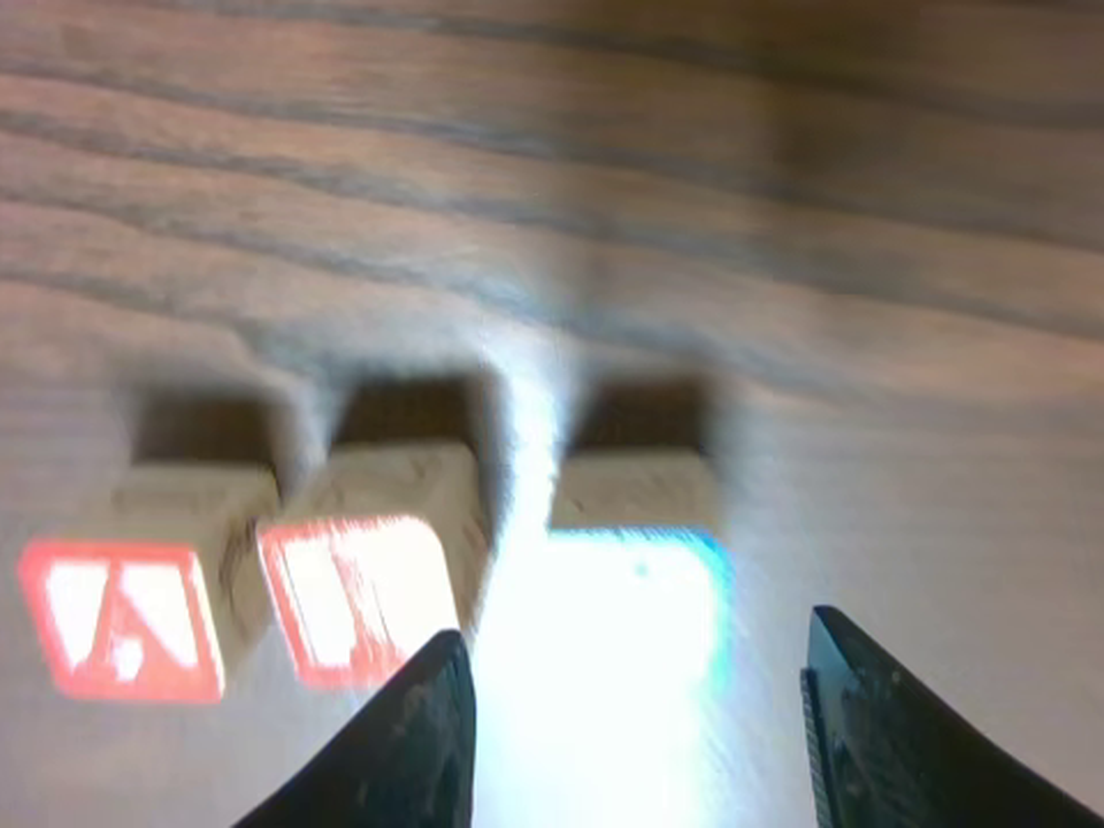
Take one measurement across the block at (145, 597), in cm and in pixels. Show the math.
Real size ≈ 4.3 cm
Edges: (141, 699), (151, 464)
Size in pixels = √((151 − 141)² + (699 − 464)²) = 235 px
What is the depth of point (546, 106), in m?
0.120
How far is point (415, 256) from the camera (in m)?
0.130
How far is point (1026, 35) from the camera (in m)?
0.116
